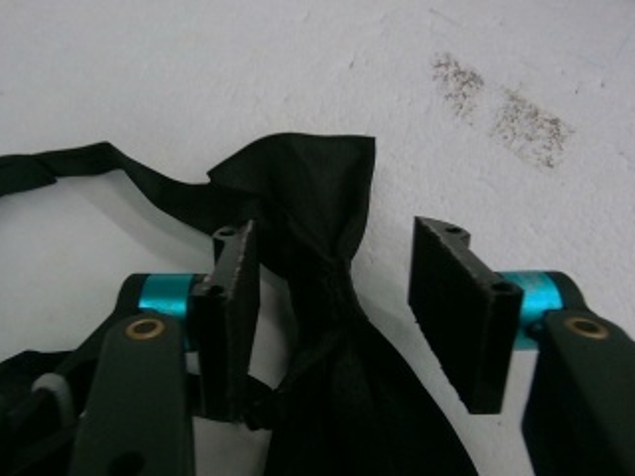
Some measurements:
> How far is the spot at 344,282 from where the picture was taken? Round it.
I'd say 10 cm.
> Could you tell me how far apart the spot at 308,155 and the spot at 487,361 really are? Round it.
Looks like 7 cm.
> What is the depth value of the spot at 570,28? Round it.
The spot at 570,28 sits about 17 cm away.
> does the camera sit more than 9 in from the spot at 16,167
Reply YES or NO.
NO
